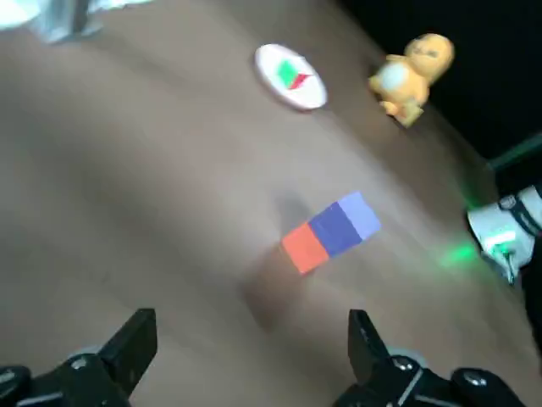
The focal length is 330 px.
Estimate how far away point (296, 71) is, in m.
0.686
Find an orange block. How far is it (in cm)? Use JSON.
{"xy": [301, 245], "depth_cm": 48.9}
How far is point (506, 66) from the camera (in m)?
1.258
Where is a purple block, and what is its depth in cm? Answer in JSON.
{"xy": [362, 216], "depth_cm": 43.9}
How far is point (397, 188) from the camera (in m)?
0.816
